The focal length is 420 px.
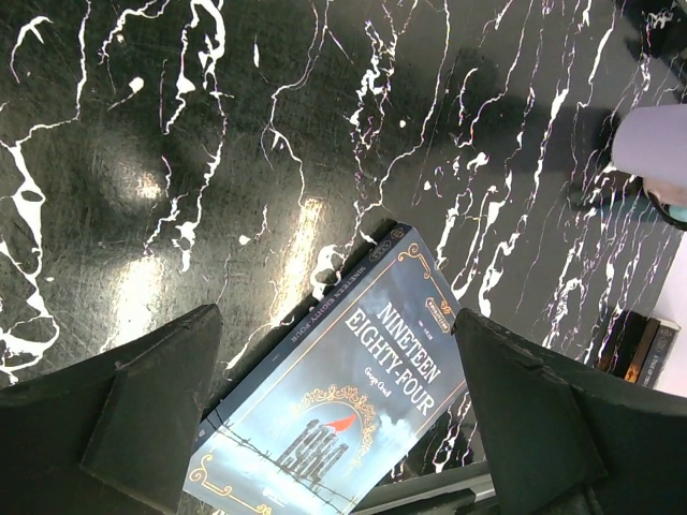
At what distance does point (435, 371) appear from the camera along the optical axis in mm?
325

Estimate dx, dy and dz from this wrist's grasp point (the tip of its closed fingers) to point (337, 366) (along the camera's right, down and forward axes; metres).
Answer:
(-0.003, 0.049, 0.124)

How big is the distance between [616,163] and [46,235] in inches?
18.48

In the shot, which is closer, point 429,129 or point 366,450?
point 429,129

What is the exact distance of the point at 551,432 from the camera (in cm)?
8.3

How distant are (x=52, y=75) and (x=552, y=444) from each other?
21.4 cm

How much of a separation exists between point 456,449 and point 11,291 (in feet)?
1.275

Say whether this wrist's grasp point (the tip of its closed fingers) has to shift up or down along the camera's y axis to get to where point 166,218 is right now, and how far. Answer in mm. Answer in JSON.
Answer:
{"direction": "up", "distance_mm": 41}

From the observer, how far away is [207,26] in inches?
7.63

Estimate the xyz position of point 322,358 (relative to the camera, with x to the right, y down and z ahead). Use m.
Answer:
(-0.014, 0.062, 0.265)

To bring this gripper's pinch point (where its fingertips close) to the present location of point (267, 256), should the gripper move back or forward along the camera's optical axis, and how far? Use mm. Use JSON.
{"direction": "forward", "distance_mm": 95}

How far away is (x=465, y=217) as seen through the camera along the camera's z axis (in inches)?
12.83

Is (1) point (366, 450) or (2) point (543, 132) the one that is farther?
(2) point (543, 132)

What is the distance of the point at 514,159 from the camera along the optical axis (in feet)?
1.112

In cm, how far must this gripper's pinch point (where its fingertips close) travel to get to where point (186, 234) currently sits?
10.9

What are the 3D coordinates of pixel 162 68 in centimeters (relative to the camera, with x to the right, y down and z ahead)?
(-8.3, -8.8, 18.9)

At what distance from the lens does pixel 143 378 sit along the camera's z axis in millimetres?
90

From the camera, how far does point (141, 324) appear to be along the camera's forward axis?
21.5 centimetres

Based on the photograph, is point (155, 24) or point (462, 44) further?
point (462, 44)

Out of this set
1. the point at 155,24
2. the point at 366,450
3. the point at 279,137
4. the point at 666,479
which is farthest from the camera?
the point at 366,450

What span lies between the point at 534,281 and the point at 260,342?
0.280 meters

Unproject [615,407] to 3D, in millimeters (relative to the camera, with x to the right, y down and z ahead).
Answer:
(42, 23, 65)

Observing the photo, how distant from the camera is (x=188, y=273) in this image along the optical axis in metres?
0.221

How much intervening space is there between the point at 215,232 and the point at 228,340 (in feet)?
0.214

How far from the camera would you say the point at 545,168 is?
36.6cm

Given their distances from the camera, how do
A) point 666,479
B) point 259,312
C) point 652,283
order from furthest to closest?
point 652,283
point 259,312
point 666,479
